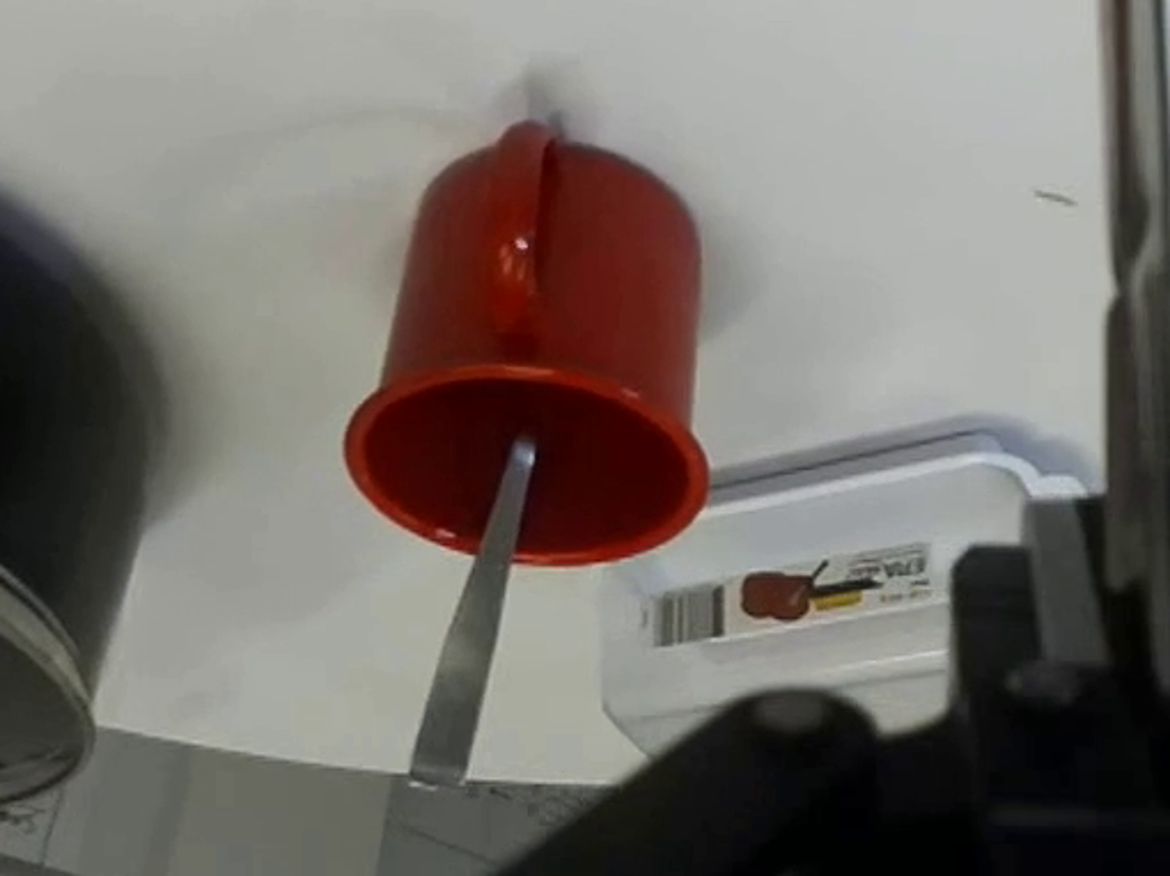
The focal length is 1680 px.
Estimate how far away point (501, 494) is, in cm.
44.8
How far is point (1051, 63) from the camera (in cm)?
40.5
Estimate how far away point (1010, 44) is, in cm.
40.0
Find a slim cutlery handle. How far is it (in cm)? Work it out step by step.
Position in the image: (478, 629)
Endpoints: (434, 787), (511, 447)
Size in pixels = √((511 - 434)² + (787 - 447)²) = 349 px
Actual size ≈ 9.4 cm
Depth = focal length · actual size / size in pixels = 1680 · 9.4 / 349 = 45.2 cm
